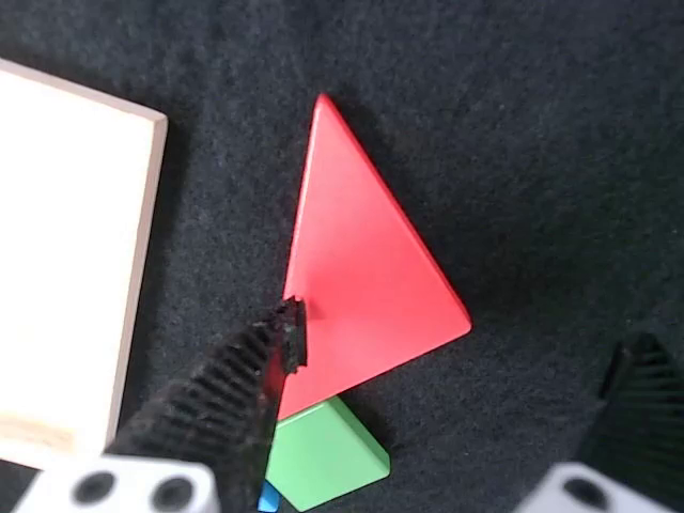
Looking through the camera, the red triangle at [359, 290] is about 12.4 centimetres away.
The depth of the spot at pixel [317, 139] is 10.9 centimetres.
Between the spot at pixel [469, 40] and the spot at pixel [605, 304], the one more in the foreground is the spot at pixel [469, 40].
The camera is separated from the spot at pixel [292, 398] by 14.2 centimetres.
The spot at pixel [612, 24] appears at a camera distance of 10.3 centimetres.
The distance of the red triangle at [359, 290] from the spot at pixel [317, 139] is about 4.0 centimetres.
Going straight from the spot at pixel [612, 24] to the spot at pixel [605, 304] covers 7.0 centimetres.
